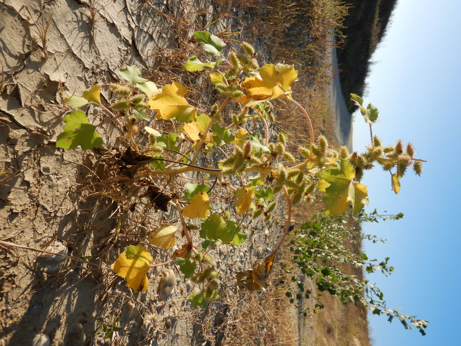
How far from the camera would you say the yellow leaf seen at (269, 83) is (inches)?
13.3

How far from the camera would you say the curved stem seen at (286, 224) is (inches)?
13.6

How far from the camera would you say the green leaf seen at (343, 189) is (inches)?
11.8

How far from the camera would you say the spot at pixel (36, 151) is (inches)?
13.9

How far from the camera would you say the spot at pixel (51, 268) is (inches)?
14.0

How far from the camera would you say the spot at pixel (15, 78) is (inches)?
13.1

